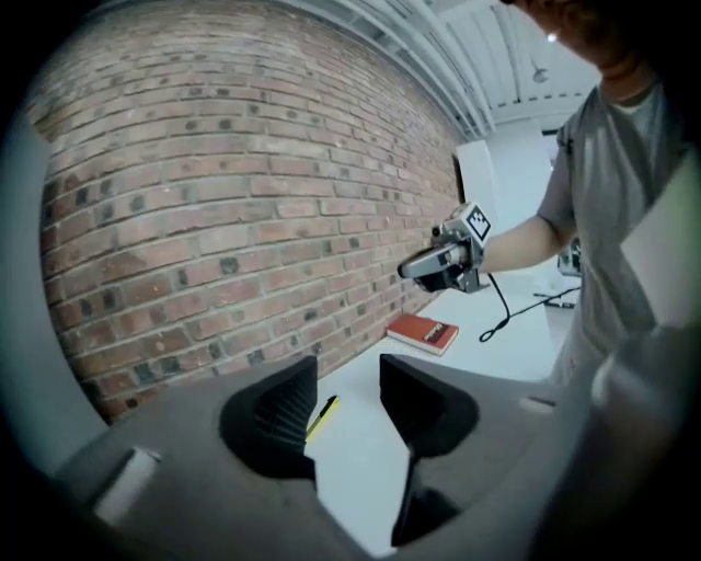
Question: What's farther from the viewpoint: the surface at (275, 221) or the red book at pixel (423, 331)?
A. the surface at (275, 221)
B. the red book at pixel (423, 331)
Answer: B

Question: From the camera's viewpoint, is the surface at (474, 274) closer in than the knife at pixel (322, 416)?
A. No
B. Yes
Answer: B

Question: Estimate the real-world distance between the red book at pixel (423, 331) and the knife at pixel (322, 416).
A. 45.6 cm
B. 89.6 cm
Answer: A

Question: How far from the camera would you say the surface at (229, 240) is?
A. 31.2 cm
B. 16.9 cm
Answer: A

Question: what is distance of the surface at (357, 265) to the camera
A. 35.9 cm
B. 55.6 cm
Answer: B

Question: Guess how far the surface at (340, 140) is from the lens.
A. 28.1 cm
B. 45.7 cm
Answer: B

